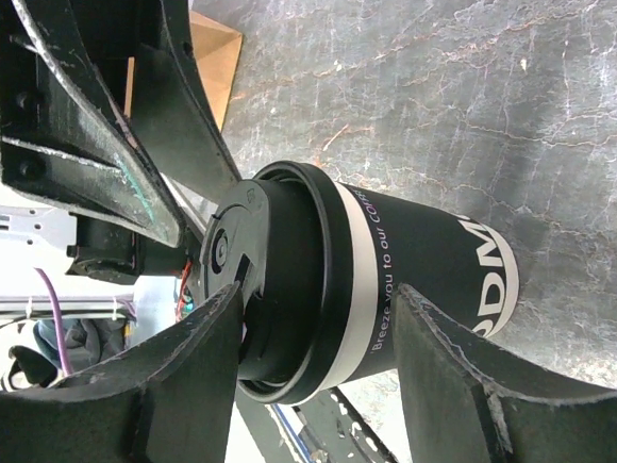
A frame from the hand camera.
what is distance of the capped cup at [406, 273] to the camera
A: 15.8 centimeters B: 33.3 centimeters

A

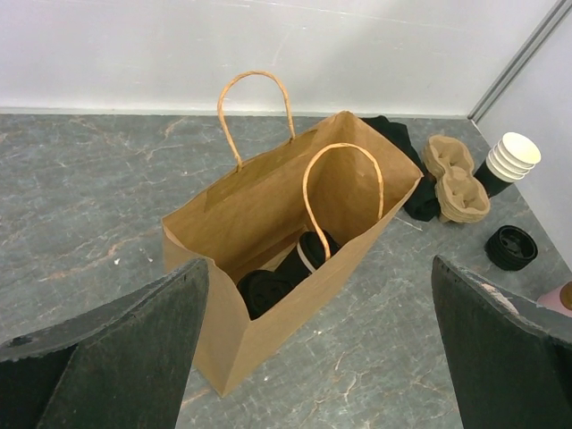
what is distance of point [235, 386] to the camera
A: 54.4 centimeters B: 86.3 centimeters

A

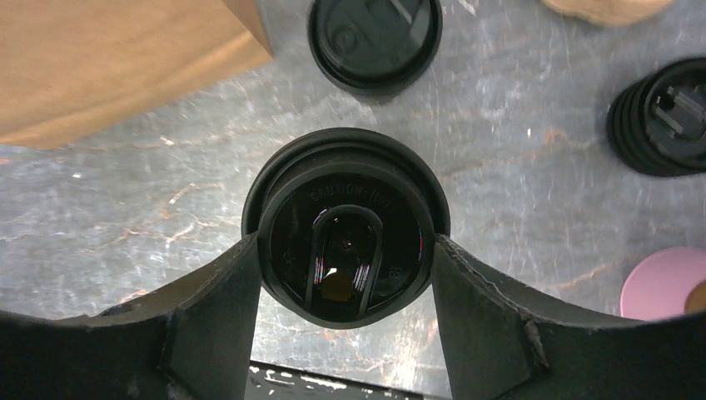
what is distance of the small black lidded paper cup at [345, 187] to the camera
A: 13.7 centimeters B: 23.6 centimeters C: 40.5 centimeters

A

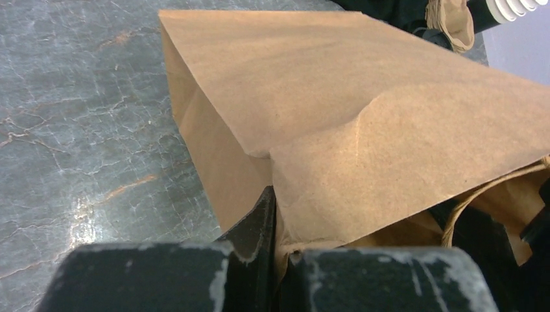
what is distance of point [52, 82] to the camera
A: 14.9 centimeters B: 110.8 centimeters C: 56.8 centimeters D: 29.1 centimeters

D

